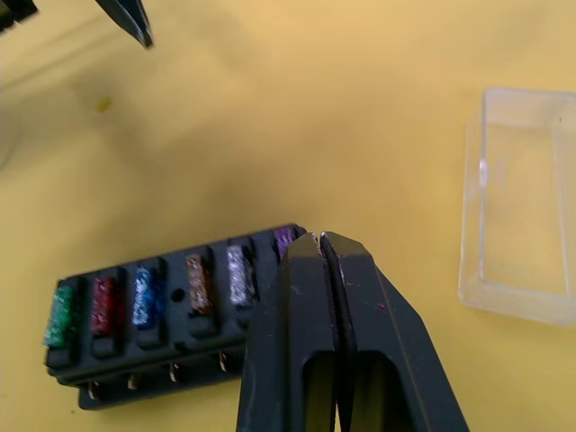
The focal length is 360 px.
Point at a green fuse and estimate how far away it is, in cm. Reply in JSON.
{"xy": [60, 330], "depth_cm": 11.2}
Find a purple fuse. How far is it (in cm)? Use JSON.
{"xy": [283, 234], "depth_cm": 12.5}
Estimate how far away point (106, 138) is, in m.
0.20
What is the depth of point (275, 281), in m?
0.07
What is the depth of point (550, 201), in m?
0.14
